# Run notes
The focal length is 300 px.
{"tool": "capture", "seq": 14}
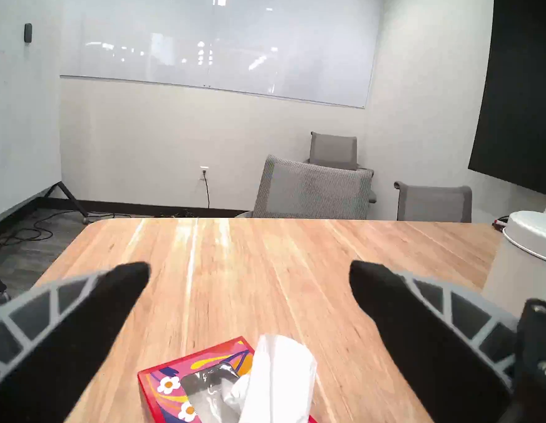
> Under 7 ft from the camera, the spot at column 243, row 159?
No.
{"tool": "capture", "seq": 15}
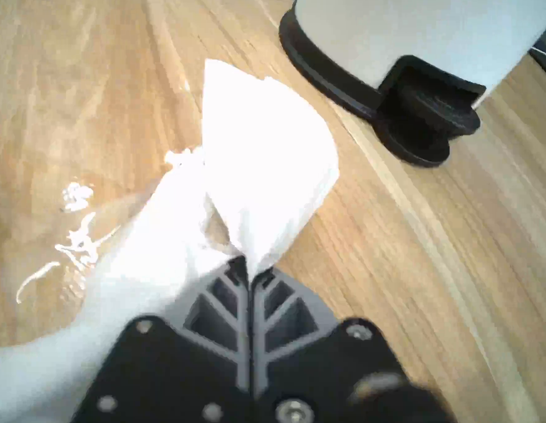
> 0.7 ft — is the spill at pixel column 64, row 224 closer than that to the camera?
Yes.
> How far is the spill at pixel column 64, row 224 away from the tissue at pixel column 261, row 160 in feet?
Roughly 0.3 ft.
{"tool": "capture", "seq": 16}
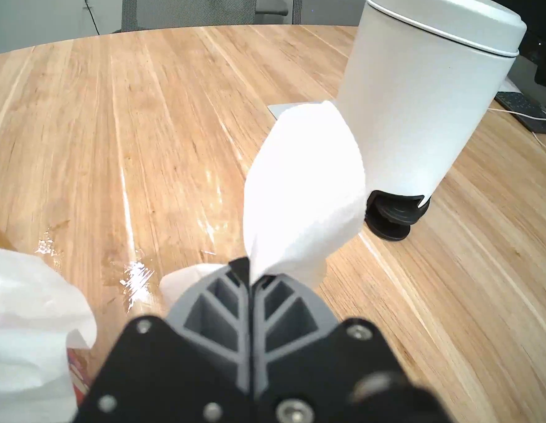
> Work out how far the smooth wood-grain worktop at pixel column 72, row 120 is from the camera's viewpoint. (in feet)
Roughly 1.4 ft.
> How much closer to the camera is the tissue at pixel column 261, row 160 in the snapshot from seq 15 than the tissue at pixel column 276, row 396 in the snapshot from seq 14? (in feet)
0.4 ft.
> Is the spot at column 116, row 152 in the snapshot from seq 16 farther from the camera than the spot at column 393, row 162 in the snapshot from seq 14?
No.
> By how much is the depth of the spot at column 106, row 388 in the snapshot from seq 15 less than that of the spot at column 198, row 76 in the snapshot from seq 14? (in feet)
7.9 ft.
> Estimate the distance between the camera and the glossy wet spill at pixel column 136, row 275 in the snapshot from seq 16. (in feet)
Roughly 1.0 ft.
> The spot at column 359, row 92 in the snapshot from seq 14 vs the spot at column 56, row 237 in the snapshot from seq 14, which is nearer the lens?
The spot at column 56, row 237 in the snapshot from seq 14.
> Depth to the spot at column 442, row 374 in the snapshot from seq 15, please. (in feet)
Roughly 0.4 ft.
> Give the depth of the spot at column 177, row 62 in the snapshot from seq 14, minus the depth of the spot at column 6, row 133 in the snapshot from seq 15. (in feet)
7.4 ft.
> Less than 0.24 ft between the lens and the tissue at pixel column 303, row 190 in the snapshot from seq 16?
No.
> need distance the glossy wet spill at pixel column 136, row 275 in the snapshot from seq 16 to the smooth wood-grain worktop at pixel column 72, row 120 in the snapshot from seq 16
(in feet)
Roughly 1.0 ft.
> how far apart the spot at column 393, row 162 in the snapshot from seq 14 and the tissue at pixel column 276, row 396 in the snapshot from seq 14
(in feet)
Roughly 8.0 ft.
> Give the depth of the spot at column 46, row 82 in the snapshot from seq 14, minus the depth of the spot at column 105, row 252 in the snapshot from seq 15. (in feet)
5.8 ft.
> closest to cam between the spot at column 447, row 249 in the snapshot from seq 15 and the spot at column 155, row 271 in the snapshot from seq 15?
The spot at column 155, row 271 in the snapshot from seq 15.
